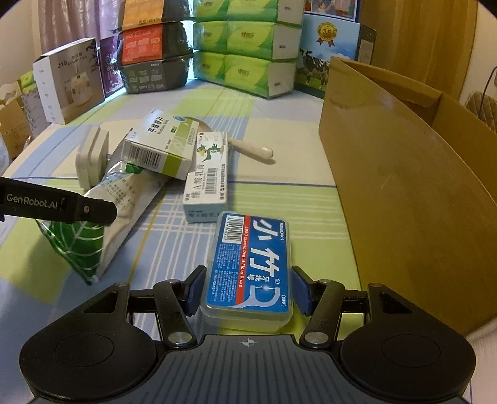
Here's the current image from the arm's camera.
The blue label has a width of 4.2 centimetres.
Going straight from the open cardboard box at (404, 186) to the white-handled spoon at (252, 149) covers 19.7 centimetres.
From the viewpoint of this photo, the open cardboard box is 11.3 centimetres away.
